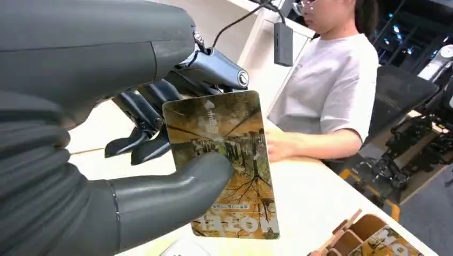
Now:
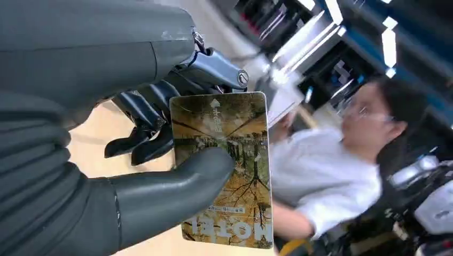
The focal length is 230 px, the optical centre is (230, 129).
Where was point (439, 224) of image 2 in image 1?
out of view
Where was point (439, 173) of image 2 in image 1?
out of view
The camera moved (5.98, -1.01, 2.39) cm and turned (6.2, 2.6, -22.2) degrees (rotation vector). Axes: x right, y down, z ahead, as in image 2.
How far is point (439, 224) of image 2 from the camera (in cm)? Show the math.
In image 1: out of view, so can't triangulate
Depth ≈ 127.9 cm
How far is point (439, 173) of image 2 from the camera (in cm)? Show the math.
In image 1: out of view, so can't triangulate
Depth ≈ 136.6 cm
